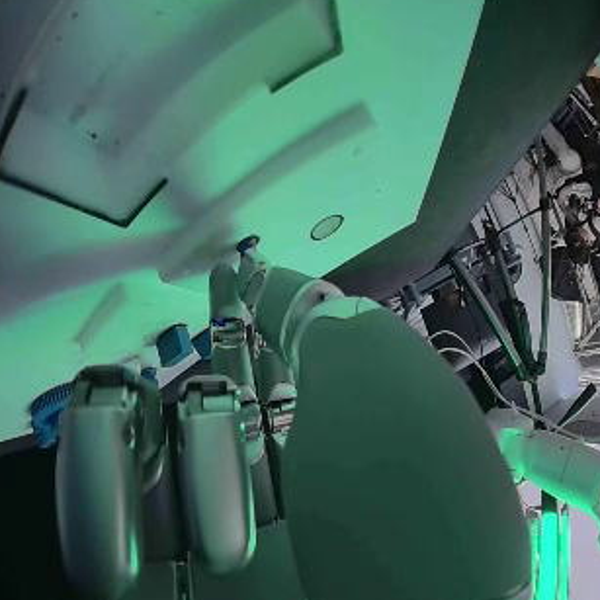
the surface at (325, 75) distance to camera: 7.8 centimetres.
Euclidean distance the surface at (325, 75) to the surface at (403, 159): 8.4 centimetres.
farther from camera (the surface at (174, 194) vs the surface at (364, 159)): The surface at (364, 159).
camera-to-surface at (382, 225) distance: 21.8 centimetres.
the surface at (452, 309)/the surface at (550, 481) closer to camera: The surface at (550, 481).
